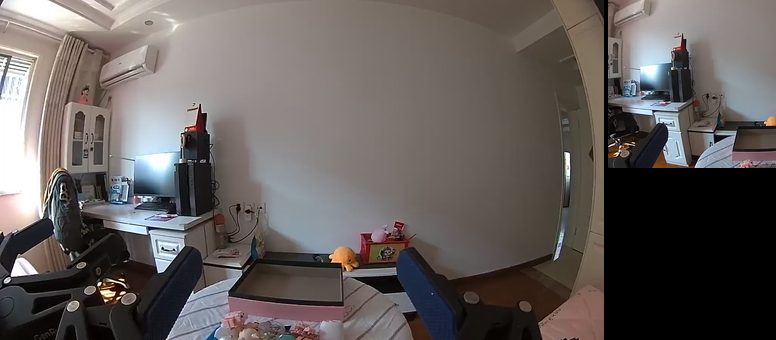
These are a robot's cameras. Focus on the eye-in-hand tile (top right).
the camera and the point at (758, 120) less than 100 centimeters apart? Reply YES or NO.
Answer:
NO
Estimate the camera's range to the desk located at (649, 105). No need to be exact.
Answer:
around 153 centimeters
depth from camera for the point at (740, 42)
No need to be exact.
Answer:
around 158 centimeters
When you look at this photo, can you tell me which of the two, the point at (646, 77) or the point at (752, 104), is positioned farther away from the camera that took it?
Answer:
the point at (646, 77)
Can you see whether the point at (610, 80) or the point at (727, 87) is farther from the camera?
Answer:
the point at (610, 80)
